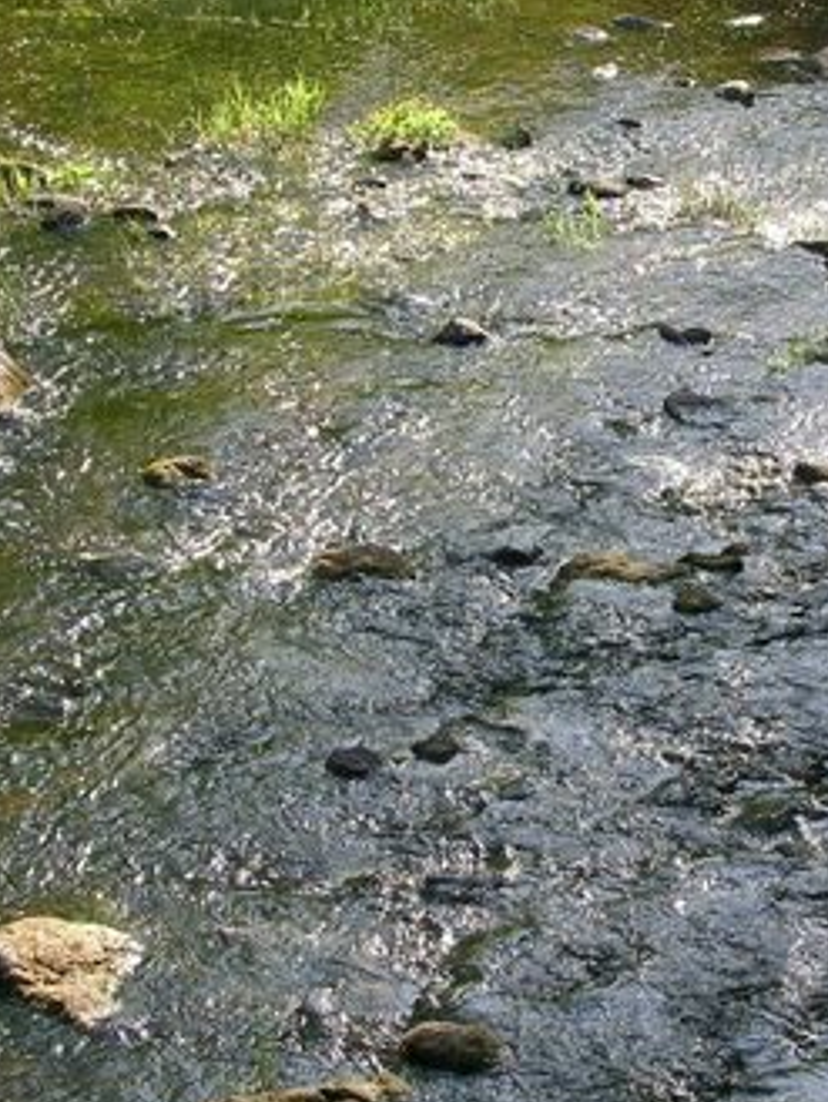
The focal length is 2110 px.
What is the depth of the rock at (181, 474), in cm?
1187.5
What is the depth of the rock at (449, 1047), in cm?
784.4
